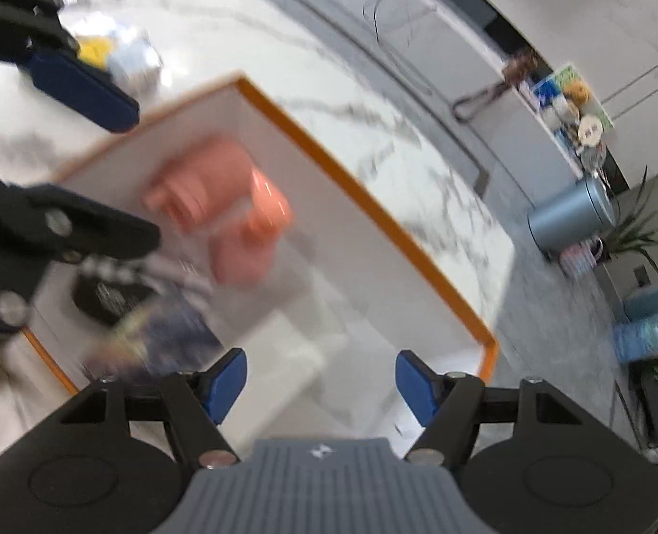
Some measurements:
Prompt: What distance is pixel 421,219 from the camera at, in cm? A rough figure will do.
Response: 45 centimeters.

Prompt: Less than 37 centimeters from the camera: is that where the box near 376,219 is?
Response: Yes.

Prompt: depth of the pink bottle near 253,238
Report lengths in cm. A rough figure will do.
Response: 25 centimeters.

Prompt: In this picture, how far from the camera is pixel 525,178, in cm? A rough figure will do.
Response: 151 centimeters.

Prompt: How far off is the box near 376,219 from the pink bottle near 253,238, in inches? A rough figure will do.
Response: 4 inches.

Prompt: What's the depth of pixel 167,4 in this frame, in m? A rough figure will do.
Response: 0.38 meters.

